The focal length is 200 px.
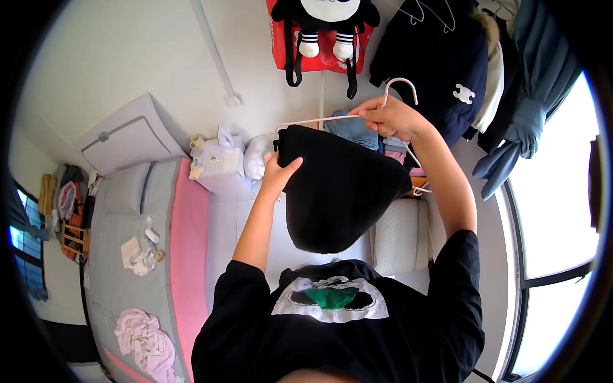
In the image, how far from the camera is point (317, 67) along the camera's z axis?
0.540 meters

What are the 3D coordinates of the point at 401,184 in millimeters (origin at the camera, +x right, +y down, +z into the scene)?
(216, 1, 404)

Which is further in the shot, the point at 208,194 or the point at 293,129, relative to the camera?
the point at 208,194

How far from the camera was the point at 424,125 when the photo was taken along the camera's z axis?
0.261 m

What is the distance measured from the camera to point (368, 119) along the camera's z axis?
31.1cm

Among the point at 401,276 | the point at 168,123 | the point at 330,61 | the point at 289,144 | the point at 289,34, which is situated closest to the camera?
the point at 289,144

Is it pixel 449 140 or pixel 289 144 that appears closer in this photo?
pixel 289 144

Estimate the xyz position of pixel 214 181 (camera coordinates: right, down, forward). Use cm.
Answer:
(-68.7, -2.7, 135.0)

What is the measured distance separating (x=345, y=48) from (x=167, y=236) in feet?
4.587

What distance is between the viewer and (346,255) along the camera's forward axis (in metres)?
1.420

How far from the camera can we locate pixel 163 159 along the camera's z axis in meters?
1.276

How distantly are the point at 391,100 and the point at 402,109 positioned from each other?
0.028 meters

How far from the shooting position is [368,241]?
4.621ft

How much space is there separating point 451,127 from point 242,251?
66.9cm

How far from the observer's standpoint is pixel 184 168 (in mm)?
1242

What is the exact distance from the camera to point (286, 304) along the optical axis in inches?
9.70

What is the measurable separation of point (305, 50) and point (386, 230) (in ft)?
4.072

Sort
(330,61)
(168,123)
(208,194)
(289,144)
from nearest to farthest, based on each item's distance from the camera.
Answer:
(289,144) < (330,61) < (168,123) < (208,194)

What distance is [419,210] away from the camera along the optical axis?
1.313 m

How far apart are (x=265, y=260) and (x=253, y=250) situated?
0.046 metres

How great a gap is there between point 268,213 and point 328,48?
1.669 ft

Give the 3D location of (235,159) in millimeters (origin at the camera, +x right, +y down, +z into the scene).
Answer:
(-490, -173, 1291)

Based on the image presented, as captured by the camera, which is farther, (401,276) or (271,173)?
(401,276)
